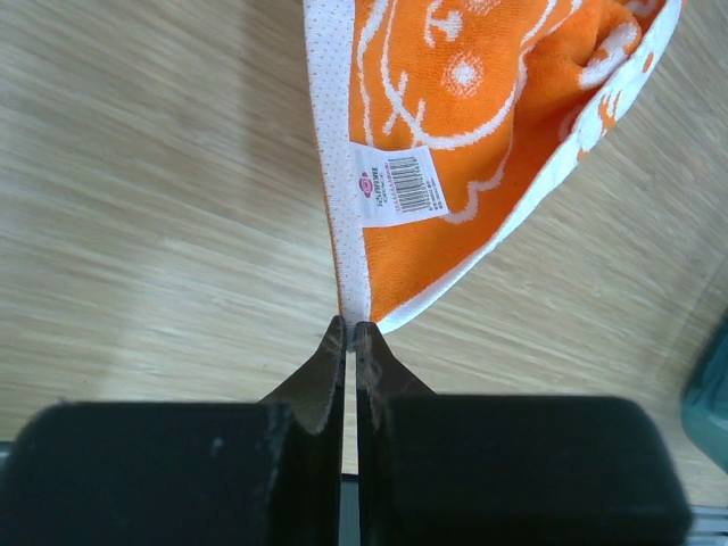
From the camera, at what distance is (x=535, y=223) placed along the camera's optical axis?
0.300 metres

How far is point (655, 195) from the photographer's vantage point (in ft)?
1.118

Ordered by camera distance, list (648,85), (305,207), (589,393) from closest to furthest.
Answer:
(305,207)
(648,85)
(589,393)

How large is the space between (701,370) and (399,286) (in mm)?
452

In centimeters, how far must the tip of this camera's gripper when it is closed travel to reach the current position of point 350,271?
2.0

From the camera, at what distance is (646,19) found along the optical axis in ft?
0.763

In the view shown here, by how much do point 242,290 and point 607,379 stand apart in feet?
1.117

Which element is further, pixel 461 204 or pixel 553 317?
pixel 553 317

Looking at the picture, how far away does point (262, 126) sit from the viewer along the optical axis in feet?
0.686

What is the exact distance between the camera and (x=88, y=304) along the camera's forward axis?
8.04 inches

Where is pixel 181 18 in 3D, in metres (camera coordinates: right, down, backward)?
(-0.076, -0.106, -0.182)

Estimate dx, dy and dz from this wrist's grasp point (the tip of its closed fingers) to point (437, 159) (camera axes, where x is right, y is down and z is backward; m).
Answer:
(0.035, -0.069, -0.048)

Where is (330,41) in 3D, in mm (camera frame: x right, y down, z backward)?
(-11, -77, -147)

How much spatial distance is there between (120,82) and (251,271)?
0.331 ft

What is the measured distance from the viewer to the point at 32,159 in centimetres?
17.8

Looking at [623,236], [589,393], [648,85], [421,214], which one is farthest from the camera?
[589,393]

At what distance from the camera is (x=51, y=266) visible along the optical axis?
193mm

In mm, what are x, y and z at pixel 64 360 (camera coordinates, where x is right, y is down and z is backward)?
(-142, 40, -208)

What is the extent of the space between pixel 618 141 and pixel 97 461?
0.352 metres

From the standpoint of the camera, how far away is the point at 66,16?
0.549 feet

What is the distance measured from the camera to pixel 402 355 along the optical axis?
29.3 cm

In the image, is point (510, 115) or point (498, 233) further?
point (510, 115)

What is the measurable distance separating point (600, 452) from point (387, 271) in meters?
0.134

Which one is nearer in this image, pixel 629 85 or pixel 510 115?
pixel 510 115

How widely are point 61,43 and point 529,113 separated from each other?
20.8 centimetres

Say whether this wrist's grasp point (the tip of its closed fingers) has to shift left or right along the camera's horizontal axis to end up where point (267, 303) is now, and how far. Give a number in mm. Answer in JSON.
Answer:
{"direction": "left", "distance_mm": 49}

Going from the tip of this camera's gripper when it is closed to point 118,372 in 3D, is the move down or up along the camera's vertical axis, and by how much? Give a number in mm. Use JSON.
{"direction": "down", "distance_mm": 30}
